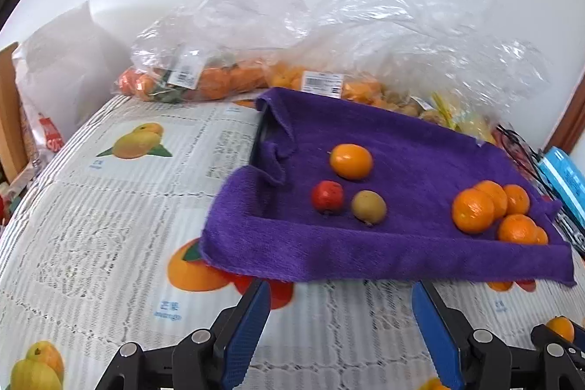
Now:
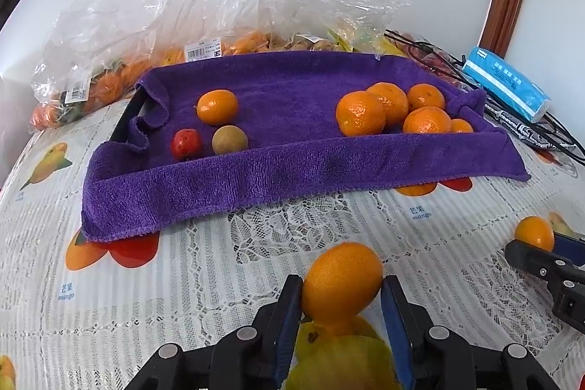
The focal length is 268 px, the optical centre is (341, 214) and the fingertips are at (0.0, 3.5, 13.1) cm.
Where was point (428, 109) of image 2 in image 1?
[524, 219]
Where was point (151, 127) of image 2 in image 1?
[279, 156]
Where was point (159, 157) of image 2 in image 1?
[290, 194]
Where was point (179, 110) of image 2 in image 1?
[302, 144]
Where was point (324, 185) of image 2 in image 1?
[446, 274]
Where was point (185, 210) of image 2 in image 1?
[337, 271]
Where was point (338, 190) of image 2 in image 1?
[452, 278]
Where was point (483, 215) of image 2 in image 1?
[540, 315]
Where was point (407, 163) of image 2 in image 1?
[504, 266]
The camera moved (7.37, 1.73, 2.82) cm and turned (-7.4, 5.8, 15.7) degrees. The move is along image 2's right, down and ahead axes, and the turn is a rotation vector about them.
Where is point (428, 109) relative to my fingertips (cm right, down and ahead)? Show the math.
Match in image 1: (524, 219)
Lens distortion: too large to triangulate
Depth by eye ≈ 19.9 cm
Right of the camera ≈ 7.0 cm
Down from the camera ≈ -8.6 cm
Offset = (right, down, depth) - fingertips = (7.0, -8.6, 19.9) - (0.0, 3.5, 13.1) = (7.0, -12.1, 6.8) cm
Between the fingers? no
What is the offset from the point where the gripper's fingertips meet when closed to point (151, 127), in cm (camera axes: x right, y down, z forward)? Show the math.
Match in image 1: (279, 156)
Lens distortion: too large to triangulate
Depth by eye ≈ 17.8 cm
Right of the camera ≈ -16.4 cm
Down from the camera ≈ -7.5 cm
Offset = (right, down, depth) - fingertips = (-16.4, -7.5, 17.8) - (0.0, 3.5, 13.1) = (-16.4, -11.0, 4.7) cm
Between the fingers? no
